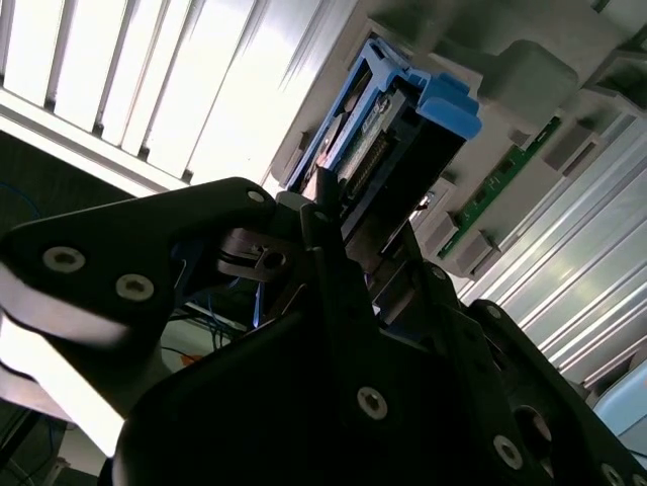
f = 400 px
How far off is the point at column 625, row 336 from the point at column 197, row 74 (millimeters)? 476
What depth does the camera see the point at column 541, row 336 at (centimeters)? 41.3
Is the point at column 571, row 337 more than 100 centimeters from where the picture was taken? no
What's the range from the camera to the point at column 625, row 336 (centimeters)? 40.7
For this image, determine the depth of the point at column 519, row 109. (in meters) 0.165
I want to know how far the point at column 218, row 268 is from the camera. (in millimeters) 105
